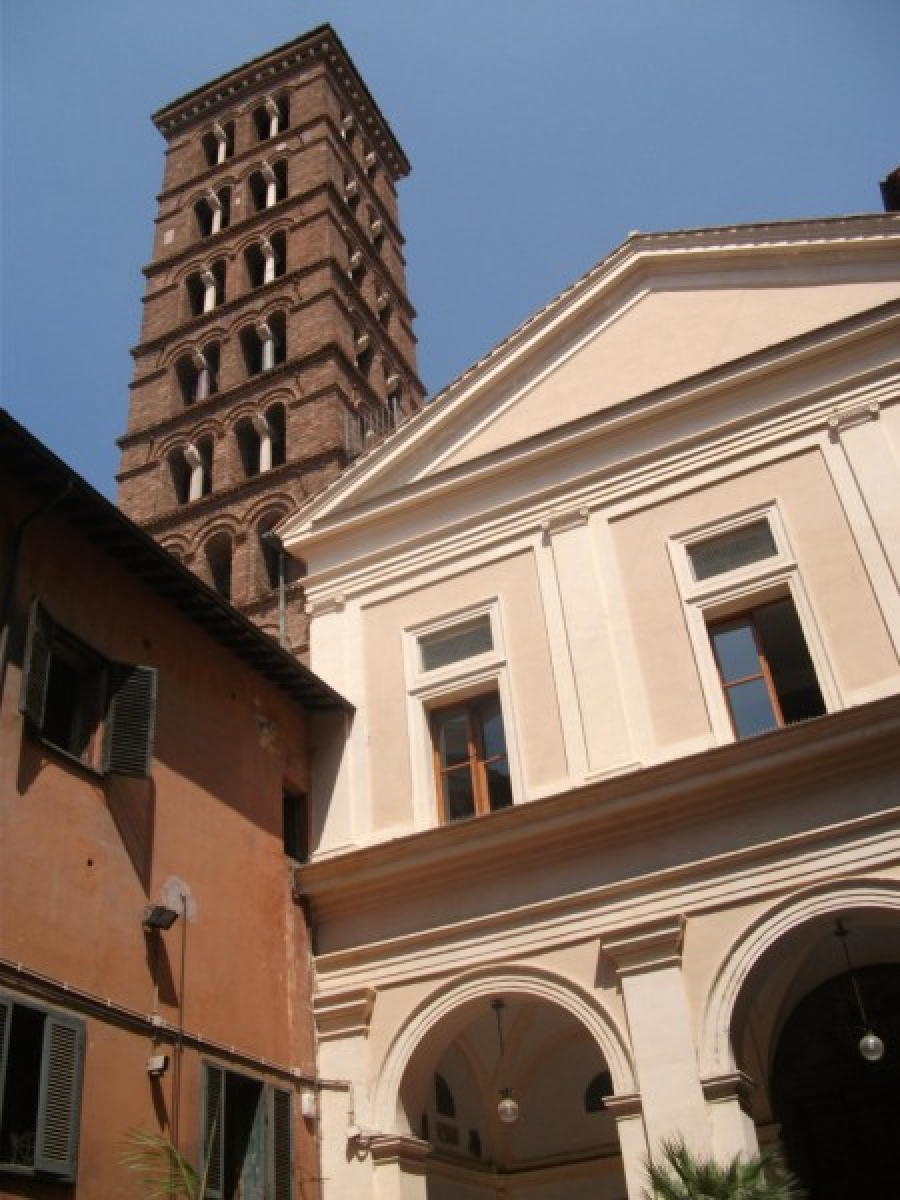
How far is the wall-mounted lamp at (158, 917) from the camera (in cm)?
1185.2
